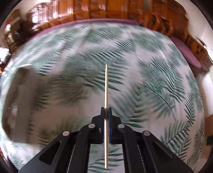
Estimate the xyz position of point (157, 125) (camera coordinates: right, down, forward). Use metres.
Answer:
(0.104, 0.073, 0.131)

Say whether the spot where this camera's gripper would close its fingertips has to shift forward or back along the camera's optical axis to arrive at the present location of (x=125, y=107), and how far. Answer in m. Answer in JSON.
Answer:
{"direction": "forward", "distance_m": 0.022}

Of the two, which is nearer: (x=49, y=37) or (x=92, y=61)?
(x=92, y=61)

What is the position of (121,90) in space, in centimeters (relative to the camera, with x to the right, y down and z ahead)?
(3.1, 0.1, 16.8)

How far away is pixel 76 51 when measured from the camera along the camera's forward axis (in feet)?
0.75

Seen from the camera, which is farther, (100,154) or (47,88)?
(47,88)

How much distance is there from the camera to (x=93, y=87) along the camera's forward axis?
0.17 m

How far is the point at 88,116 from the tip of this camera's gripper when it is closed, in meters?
0.04

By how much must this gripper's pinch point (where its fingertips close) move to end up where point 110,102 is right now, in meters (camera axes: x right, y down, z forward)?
(0.008, -0.013, 0.027)

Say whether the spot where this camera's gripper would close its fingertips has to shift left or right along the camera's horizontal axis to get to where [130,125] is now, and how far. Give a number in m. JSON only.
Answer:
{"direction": "right", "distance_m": 0.044}

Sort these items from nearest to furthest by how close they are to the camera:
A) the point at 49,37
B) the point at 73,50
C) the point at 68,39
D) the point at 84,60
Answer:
the point at 84,60
the point at 73,50
the point at 68,39
the point at 49,37

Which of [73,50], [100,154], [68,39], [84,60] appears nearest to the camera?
[100,154]

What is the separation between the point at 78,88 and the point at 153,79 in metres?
0.18

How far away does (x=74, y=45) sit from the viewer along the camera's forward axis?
0.817ft

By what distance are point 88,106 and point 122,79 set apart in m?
0.09

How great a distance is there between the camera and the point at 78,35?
289 millimetres

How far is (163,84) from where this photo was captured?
176 mm

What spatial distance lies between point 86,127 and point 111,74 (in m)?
0.14

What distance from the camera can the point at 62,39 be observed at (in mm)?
287

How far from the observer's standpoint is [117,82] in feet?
0.58

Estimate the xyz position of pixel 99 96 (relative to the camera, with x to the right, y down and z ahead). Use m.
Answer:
(-0.014, 0.013, 0.161)

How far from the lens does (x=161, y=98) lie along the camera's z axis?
15.8 centimetres

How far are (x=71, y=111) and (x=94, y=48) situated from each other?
19.9 centimetres

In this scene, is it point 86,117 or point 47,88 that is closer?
point 86,117

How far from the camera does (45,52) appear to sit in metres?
0.25

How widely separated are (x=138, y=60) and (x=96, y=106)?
0.552 feet
